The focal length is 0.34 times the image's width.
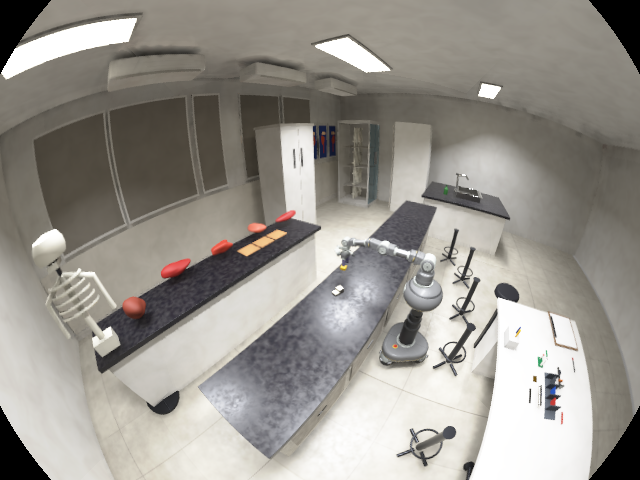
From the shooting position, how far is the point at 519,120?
3.124 metres

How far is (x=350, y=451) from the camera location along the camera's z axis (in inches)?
45.48

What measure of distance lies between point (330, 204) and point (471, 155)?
4229 mm

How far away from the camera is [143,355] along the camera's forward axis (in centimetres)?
120.9

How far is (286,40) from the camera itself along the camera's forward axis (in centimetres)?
176.5

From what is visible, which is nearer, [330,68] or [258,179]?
[330,68]

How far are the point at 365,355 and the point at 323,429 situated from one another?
79.9cm

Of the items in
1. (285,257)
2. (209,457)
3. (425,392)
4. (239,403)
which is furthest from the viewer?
(285,257)

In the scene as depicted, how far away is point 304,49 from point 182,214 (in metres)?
3.105

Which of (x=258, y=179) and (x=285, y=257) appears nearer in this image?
(x=285, y=257)

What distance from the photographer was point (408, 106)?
15.708ft

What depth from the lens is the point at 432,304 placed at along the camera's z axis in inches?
56.46

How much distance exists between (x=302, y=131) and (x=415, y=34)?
251.3 centimetres

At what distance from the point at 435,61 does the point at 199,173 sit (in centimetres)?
414.5

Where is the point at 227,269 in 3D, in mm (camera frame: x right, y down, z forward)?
(-920, 293, 2013)

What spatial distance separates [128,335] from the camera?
45.49 inches

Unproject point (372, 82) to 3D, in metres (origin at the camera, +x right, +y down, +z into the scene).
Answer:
(1.182, -3.545, 3.896)

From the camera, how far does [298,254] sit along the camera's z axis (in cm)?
270.8

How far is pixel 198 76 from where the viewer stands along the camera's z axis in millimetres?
2412

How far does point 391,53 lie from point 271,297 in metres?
3.621

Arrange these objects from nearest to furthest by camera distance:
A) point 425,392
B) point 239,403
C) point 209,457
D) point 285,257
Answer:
point 239,403 < point 209,457 < point 425,392 < point 285,257

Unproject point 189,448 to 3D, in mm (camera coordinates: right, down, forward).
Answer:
(-1152, 1840, 1017)

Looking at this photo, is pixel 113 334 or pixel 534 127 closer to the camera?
pixel 113 334
